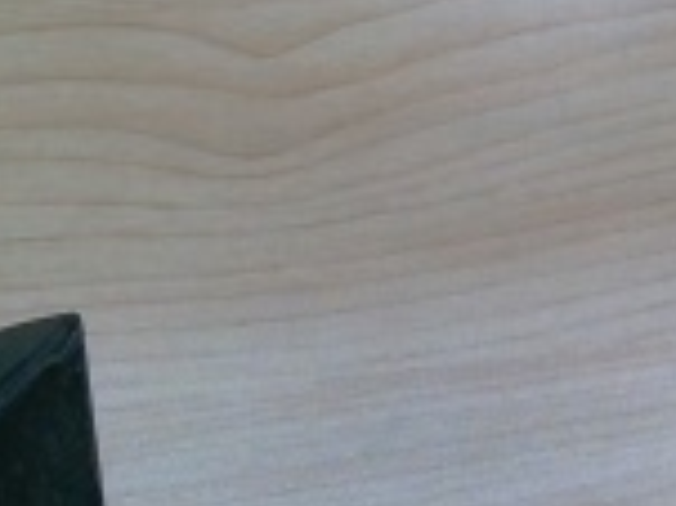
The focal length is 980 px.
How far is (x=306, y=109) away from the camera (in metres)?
0.20

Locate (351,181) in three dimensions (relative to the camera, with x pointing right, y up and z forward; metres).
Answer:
(0.003, 0.013, 0.187)

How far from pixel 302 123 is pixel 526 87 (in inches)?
1.78

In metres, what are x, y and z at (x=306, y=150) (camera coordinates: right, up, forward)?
(-0.006, 0.019, 0.191)

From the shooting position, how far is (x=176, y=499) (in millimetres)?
157

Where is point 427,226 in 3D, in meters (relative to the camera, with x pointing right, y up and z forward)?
(0.017, 0.005, 0.181)

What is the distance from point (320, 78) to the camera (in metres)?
0.20

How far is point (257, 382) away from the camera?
0.17m

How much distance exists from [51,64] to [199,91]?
3.1 cm

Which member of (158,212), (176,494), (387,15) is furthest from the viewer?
(387,15)

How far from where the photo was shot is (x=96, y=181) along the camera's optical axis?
191 millimetres

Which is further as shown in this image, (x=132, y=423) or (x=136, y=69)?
(x=136, y=69)

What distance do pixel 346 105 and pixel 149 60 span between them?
0.04 m

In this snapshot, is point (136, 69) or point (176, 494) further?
point (136, 69)

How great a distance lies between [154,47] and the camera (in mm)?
207

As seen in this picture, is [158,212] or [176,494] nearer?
[176,494]

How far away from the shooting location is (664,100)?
0.630ft

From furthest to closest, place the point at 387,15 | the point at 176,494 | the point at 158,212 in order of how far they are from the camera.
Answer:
the point at 387,15, the point at 158,212, the point at 176,494

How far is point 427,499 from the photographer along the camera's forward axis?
6.07 inches

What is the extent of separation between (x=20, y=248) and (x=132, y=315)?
0.03 meters

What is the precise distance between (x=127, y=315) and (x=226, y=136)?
41 millimetres

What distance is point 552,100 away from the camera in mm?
194
